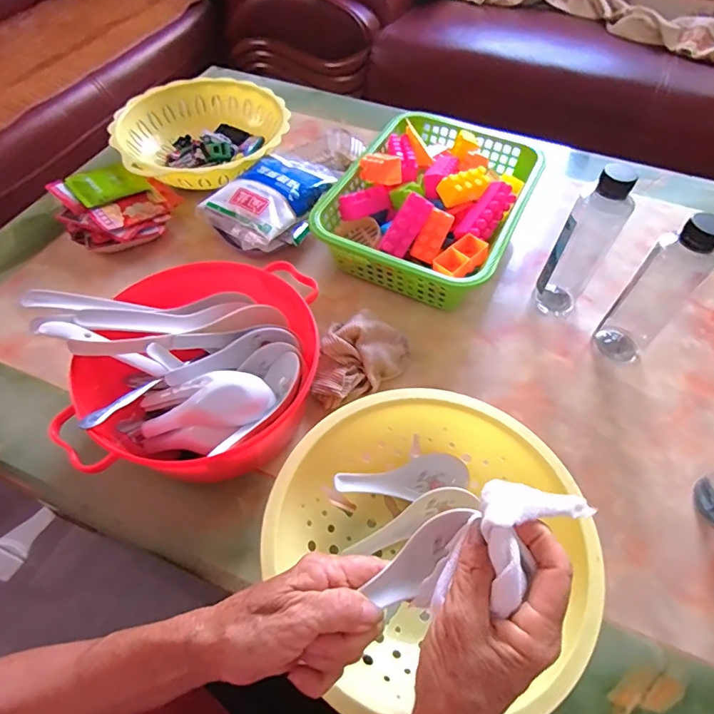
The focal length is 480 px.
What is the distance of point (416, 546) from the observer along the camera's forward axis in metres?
0.305

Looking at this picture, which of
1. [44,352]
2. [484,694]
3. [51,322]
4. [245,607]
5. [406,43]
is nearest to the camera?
[484,694]

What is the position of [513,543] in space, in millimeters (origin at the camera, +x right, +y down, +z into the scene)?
(86, 102, 259)

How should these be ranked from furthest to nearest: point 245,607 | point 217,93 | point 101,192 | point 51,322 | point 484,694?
point 217,93 > point 101,192 > point 51,322 > point 245,607 > point 484,694

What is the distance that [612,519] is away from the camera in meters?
0.438

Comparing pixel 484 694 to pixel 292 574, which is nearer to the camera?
pixel 484 694

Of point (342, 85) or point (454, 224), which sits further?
point (342, 85)

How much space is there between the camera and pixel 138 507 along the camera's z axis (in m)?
0.441

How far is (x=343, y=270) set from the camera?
0.595m

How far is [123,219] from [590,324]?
594mm

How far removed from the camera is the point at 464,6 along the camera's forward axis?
51.88 inches

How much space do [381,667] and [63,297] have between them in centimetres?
41.1

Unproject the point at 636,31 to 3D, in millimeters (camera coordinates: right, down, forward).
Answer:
(658, -767, 1120)

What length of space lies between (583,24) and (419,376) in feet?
3.978

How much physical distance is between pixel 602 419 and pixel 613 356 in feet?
0.289

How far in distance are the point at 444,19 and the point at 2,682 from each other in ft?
5.070

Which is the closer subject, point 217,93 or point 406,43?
point 217,93

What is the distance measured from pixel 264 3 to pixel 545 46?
731mm

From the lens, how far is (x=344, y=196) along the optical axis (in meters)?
0.577

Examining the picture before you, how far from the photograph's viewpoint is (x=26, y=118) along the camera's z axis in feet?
3.243

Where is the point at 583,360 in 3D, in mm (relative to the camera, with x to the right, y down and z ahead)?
(255, 4, 535)

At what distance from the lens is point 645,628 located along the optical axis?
38.7 cm

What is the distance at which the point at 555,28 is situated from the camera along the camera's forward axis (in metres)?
1.252
